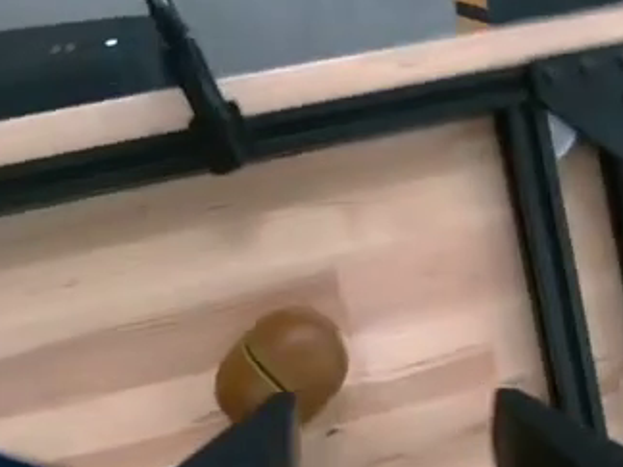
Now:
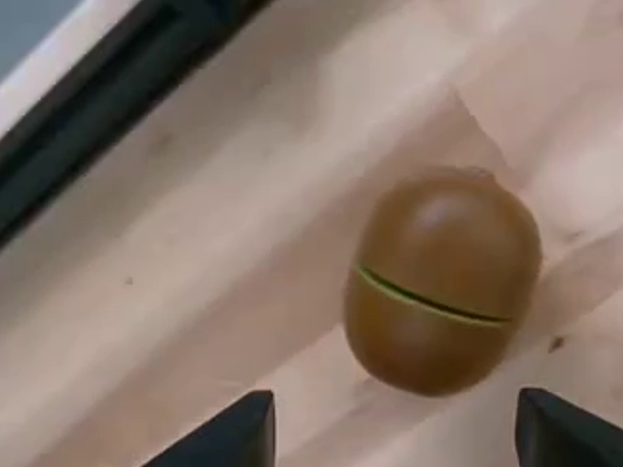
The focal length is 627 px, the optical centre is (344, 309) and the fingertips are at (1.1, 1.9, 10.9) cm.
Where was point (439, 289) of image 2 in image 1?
[286, 378]
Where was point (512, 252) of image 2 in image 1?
[333, 372]
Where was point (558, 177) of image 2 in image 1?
[369, 340]
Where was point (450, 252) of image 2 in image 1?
[302, 360]
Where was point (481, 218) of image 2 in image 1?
[325, 347]
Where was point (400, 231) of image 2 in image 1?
[278, 336]
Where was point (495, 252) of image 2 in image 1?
[325, 369]
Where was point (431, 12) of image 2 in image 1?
[340, 218]
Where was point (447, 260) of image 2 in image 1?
[298, 363]
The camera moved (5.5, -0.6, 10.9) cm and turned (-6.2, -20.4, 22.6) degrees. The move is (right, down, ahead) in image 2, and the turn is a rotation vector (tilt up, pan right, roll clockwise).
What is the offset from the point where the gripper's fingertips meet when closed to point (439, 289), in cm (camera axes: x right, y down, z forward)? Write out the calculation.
Match in image 1: (286, 378)
Lens distortion: small
Corrected for the turn = (286, 378) rotated by (6.2, 20.4, -22.6) degrees = (526, 285)
Parallax in x = 526 - 439 = 87 px
Pixels from centre = 526 - 344 = 182 px
Depth = (focal length * move right - pixels from centre * move ahead) / parallax = (627 * 5.5 - 182 * 10.9) / 87 = (3448.5 - 1983.8) / 87 = 1464.7 / 87 = 16.8 cm
Right of the camera = (x - centre x) * depth / focal length = (439 - 344) * 16.8 / 627 = 2.5 cm
Down from the camera = (y - centre y) * depth / focal length = (289 - 309) * 16.8 / 627 = -0.5 cm
Offset = (right, down, depth) - fingertips = (2.5, -0.5, 16.8) - (1.1, 1.9, 10.9) = (1.4, -2.4, 5.9) cm
Is that point where the fingertips would close? no
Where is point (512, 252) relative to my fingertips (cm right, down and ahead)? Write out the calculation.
Match in image 1: (333, 372)
Lens distortion: small
Corrected for the turn = (333, 372) rotated by (6.2, 20.4, -22.6) degrees = (572, 260)
Parallax in x = 572 - 512 = 60 px
Pixels from centre = 572 - 344 = 228 px
Depth = (focal length * move right - pixels from centre * move ahead) / parallax = (627 * 5.5 - 228 * 10.9) / 60 = (3448.5 - 2485.2) / 60 = 963.3 / 60 = 16.1 cm
Right of the camera = (x - centre x) * depth / focal length = (512 - 344) * 16.1 / 627 = 4.3 cm
Down from the camera = (y - centre y) * depth / focal length = (252 - 309) * 16.1 / 627 = -1.5 cm
Offset = (right, down, depth) - fingertips = (4.3, -1.5, 16.1) - (1.1, 1.9, 10.9) = (3.2, -3.4, 5.2) cm
Is that point where the fingertips would close? no
